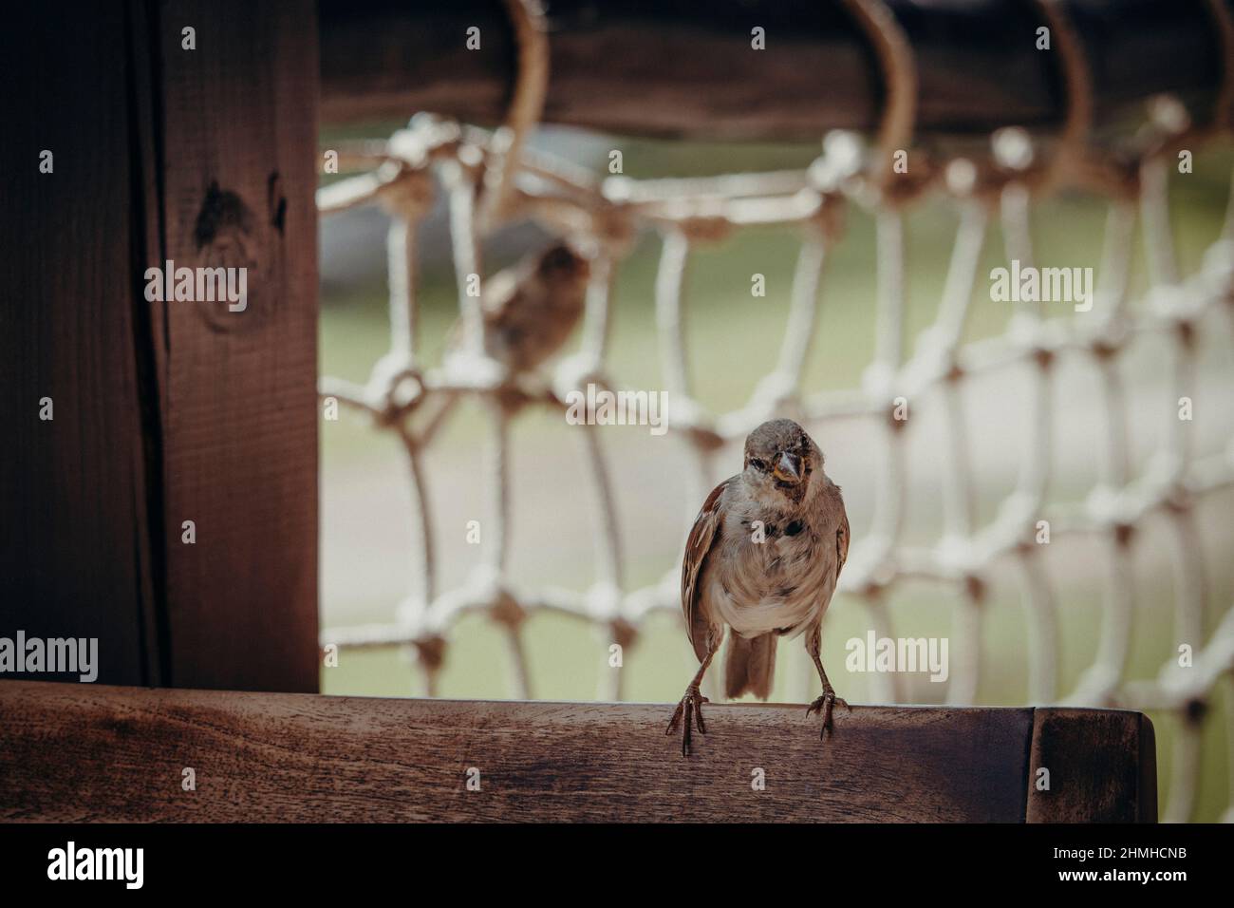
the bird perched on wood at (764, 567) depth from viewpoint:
0.627m
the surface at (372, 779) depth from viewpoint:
0.547m
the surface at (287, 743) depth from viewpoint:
0.547m
